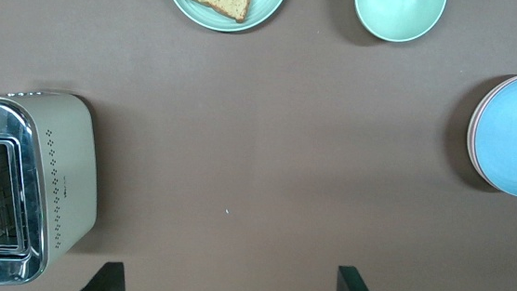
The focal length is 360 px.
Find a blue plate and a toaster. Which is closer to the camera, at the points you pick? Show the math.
Blue plate: pixel (510, 142), depth ~ 59.4 cm
Toaster: pixel (24, 159), depth ~ 44.3 cm
Depths: 44.3 < 59.4
Closer: toaster
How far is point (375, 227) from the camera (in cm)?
64.2
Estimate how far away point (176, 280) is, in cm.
66.4
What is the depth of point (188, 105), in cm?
60.5
